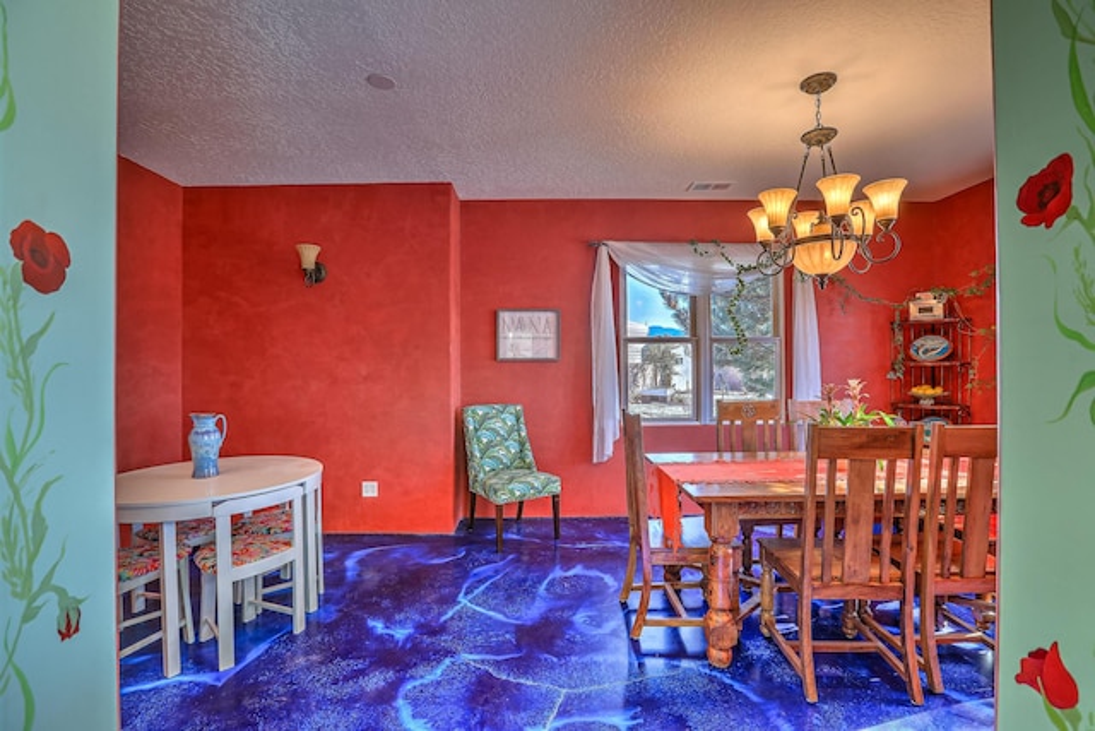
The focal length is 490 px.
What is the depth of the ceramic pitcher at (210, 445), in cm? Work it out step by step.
Endpoints: (208, 412), (203, 478)
Real size ≈ 29.9 cm
Size in the image = √((208 - 203)² + (478 - 412)²) = 66 px
Distance from the camera = focal length × real size / size in the image = 490 × 29.9 / 66 = 222.0 cm
